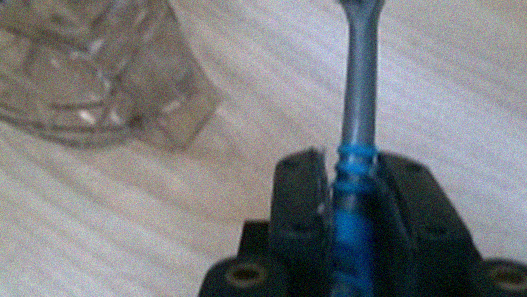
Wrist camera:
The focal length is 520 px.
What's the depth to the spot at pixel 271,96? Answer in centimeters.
~19.2 centimetres.
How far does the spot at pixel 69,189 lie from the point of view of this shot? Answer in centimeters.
~19.6 centimetres.
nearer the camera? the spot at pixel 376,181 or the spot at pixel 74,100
The spot at pixel 376,181.
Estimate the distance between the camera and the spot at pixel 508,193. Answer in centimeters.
~16.3 centimetres.
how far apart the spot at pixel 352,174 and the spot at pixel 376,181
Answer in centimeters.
~0.5 centimetres.
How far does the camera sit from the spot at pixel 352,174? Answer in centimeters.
~9.5 centimetres.
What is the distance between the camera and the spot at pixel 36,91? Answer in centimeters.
~14.7 centimetres.
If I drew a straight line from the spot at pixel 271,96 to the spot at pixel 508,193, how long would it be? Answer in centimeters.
~8.9 centimetres.
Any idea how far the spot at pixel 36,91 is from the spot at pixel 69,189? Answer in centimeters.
~5.9 centimetres.
